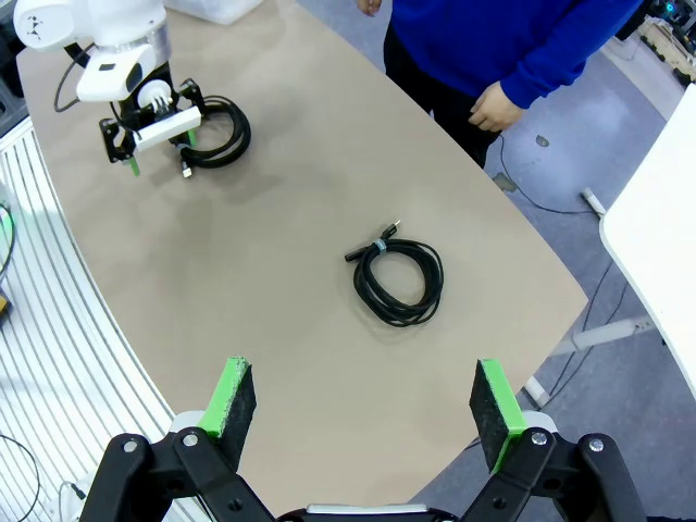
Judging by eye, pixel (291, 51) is 65.8 cm from the camera.
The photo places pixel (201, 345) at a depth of 48.1 cm.
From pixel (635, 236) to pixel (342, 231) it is 61.1 cm.
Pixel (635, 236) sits 66.0 cm from the camera.
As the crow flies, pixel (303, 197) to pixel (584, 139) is 212.7 cm.
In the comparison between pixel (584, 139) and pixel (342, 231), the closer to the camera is pixel (342, 231).
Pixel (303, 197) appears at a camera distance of 56.6 cm.
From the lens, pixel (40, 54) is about 59.5 cm away.
